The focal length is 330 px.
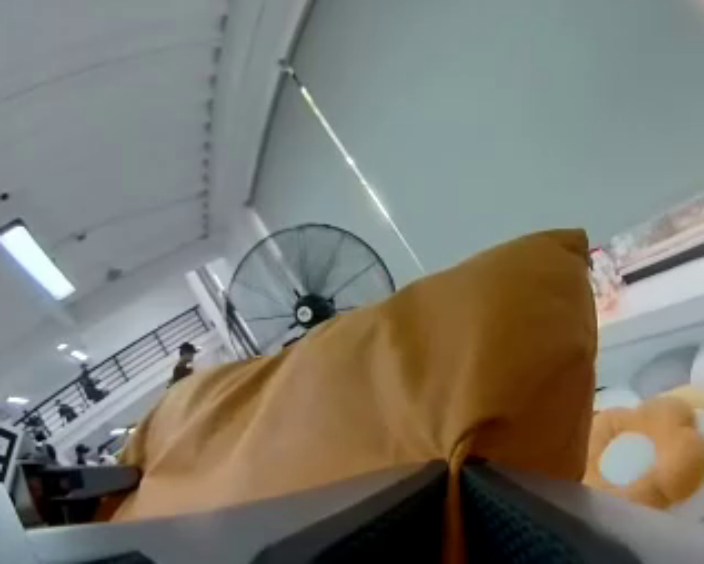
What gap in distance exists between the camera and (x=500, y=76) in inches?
46.29

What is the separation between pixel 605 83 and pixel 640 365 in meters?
1.061

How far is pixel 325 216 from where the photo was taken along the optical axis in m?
2.786

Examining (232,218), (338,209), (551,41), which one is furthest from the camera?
(232,218)

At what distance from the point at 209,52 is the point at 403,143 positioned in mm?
1688

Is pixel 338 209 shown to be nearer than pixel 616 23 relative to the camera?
No

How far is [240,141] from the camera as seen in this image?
316.7 centimetres

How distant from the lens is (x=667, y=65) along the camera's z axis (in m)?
0.643

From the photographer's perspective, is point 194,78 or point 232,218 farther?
point 232,218

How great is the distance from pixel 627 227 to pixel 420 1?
4.627 ft

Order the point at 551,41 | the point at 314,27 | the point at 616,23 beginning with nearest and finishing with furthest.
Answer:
1. the point at 616,23
2. the point at 551,41
3. the point at 314,27

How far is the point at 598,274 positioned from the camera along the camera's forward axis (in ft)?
3.488

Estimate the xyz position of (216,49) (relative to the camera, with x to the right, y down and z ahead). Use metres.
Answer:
(-1.089, -1.670, 2.257)

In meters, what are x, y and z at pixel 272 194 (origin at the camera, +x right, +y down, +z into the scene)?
(-0.831, -0.881, 3.478)

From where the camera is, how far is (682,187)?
2.444 ft

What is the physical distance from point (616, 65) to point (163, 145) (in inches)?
132.75

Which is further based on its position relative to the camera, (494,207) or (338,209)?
(338,209)

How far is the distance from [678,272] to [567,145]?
0.661 metres

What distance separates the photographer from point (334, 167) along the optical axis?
241.8 cm

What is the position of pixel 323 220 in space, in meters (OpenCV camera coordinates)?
(-0.248, -0.505, 2.847)

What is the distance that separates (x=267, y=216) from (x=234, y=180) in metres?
0.545

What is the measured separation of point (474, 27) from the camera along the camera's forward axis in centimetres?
117.0

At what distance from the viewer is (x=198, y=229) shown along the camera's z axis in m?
4.737
